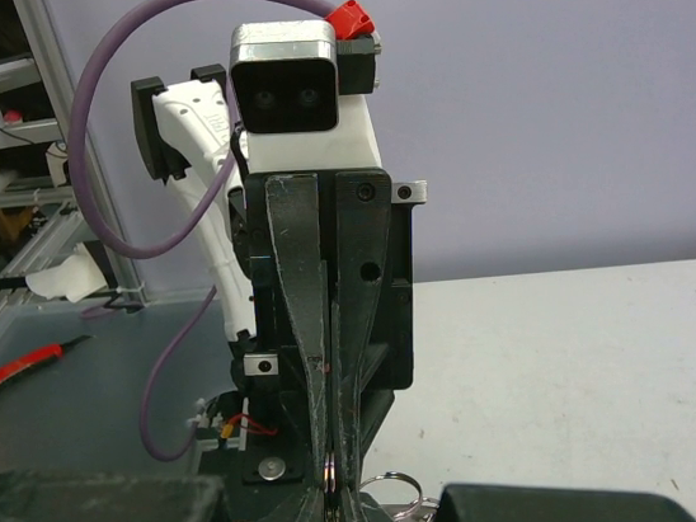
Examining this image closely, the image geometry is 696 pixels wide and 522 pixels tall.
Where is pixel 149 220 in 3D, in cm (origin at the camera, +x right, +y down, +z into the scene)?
(-31.2, -6.4, 77.1)

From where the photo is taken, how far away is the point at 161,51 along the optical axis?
0.64 meters

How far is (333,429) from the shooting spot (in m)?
0.15

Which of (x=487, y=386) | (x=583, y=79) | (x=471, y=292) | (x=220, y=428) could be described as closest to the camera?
(x=220, y=428)

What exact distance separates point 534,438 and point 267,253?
0.49 m

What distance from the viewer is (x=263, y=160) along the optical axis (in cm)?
20.2

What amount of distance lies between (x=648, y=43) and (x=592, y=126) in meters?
0.12

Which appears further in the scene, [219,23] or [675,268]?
[675,268]

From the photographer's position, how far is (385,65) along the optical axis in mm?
663

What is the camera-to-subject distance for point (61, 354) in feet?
2.45

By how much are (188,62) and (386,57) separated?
26.2 cm

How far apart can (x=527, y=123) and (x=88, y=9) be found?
60.4 cm

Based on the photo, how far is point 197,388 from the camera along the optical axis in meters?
0.67

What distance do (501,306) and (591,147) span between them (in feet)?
0.89

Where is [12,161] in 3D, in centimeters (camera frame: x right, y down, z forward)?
(-90.1, -26.6, 129.4)

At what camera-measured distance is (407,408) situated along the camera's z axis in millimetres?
625

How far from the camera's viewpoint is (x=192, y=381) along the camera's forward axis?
2.238 feet

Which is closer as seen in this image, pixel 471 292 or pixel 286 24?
pixel 286 24

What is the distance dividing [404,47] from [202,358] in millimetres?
513

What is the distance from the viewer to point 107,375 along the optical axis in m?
0.71

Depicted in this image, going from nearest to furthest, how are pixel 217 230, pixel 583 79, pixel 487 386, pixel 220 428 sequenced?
pixel 217 230, pixel 220 428, pixel 487 386, pixel 583 79

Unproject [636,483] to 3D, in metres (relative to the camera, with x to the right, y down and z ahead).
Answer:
(0.296, 0.228, 0.521)
